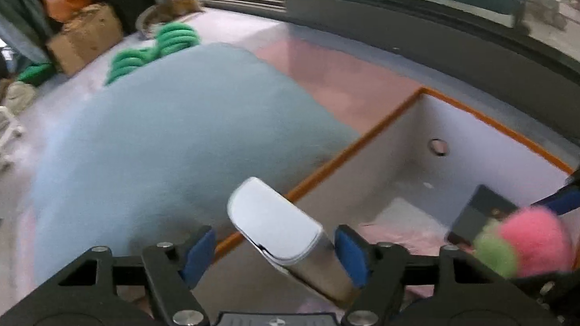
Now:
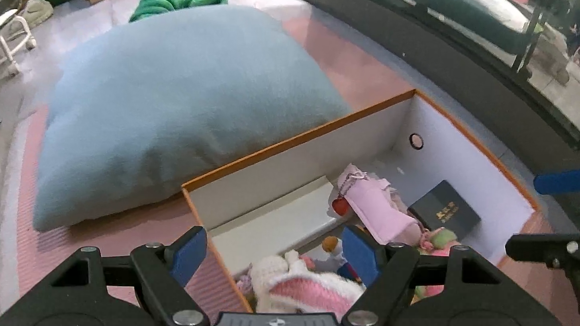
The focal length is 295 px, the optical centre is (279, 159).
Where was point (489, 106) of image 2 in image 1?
[501, 78]
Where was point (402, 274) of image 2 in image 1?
on the gripper
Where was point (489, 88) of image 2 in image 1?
[495, 59]
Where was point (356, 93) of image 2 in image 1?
[356, 107]
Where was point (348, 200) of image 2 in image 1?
hidden
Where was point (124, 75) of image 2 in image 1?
[92, 156]
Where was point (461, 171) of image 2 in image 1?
[497, 168]
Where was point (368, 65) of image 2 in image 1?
[361, 71]
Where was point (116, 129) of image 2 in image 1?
[93, 221]
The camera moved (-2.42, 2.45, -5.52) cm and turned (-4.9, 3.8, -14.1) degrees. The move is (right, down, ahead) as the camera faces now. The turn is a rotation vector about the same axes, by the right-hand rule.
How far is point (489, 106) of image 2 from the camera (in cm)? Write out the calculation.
In image 1: (501, 78)
Lens distortion: too large to triangulate
Estimated depth ≈ 46.0 cm
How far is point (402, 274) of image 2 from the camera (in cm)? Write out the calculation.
In image 1: it moves with the camera, so can't triangulate
Estimated depth ≈ 7.7 cm
